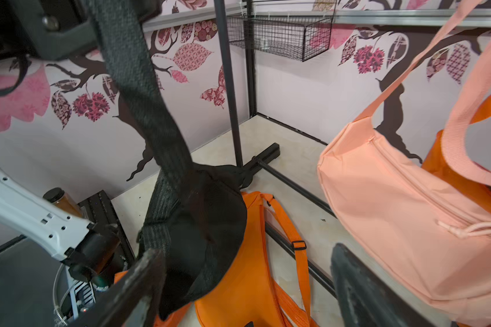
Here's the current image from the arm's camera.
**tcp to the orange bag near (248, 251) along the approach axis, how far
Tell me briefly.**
9.6 inches ahead.

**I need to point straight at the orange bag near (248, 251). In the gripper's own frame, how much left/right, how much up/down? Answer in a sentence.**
The gripper should go 0.1 inches to the left and 12.5 inches down.

